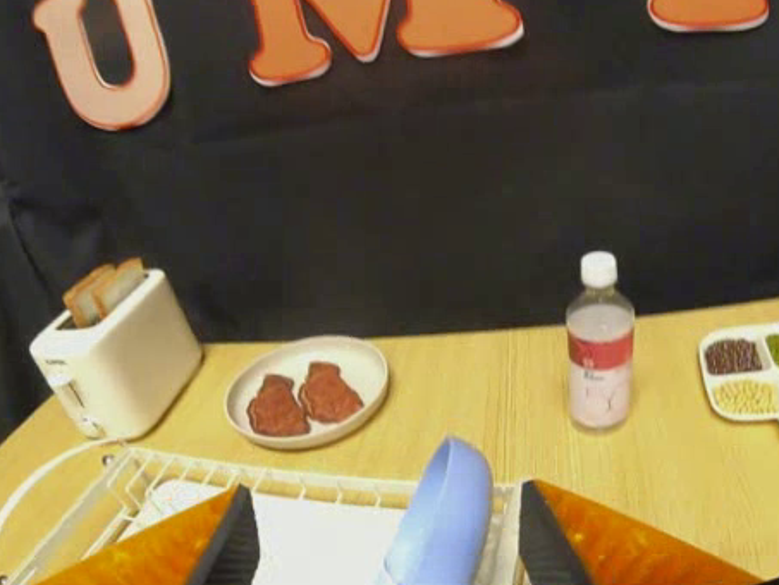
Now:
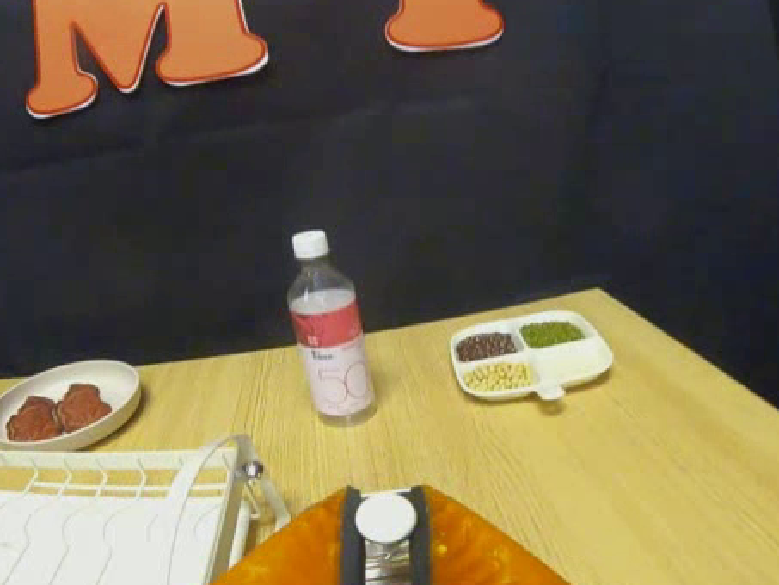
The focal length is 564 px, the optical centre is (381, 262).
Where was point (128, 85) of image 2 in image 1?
[366, 52]
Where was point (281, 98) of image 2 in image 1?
[532, 74]
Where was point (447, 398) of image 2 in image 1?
[695, 414]
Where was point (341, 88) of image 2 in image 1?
[597, 66]
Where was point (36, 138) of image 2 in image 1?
[262, 104]
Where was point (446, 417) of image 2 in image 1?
[693, 435]
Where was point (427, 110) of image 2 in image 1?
[690, 95]
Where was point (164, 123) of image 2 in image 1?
[405, 92]
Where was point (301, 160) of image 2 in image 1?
[555, 139]
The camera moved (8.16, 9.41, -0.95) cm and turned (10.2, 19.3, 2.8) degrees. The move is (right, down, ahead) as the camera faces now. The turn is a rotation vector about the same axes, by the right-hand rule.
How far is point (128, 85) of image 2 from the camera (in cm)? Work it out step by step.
Same point in image 1: (366, 52)
Lens distortion: too large to triangulate
Depth: about 64.2 cm
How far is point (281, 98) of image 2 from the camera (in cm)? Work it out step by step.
Same point in image 1: (532, 74)
Lens distortion: too large to triangulate
Depth: about 66.4 cm
